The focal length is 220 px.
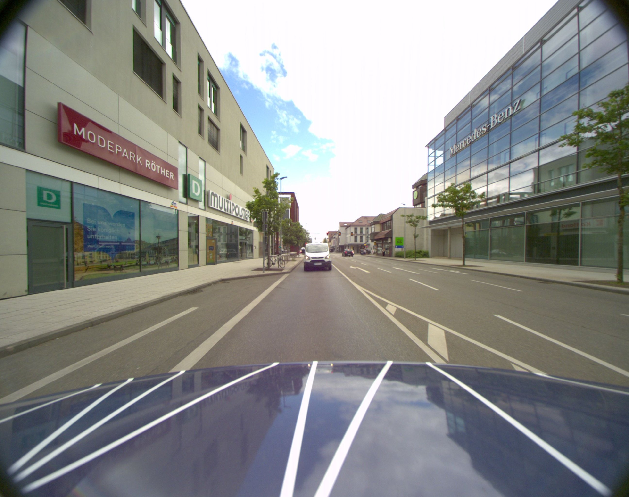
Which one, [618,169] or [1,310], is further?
[618,169]

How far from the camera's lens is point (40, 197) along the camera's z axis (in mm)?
6801

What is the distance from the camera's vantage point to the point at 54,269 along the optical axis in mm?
7112

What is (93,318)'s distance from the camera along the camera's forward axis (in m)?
5.24

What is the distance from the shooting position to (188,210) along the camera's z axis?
1429 centimetres

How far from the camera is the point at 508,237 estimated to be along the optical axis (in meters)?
19.1

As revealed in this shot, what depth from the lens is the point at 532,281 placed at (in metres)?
11.2

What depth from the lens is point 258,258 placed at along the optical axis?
3103 cm

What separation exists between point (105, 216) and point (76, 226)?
1.17m

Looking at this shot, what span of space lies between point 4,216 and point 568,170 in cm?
2936

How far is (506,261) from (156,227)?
2623 centimetres

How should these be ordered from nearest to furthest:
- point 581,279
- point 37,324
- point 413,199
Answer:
point 37,324 < point 581,279 < point 413,199

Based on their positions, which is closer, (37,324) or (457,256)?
(37,324)

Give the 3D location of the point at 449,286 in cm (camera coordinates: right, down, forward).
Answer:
(565, 150, 934)

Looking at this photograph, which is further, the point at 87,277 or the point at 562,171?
the point at 562,171

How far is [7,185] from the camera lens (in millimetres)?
6012

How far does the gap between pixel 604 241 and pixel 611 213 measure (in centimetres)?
162

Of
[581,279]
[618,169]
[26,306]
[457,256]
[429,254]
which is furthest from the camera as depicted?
[429,254]

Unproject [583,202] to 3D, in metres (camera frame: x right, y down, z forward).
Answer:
(16.67, -3.01, 13.78)

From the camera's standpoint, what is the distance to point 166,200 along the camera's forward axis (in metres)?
12.3

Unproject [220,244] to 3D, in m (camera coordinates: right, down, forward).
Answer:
(-8.79, -0.62, 20.32)

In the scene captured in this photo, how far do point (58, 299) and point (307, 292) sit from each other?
7679mm

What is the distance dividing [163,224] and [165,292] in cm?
552
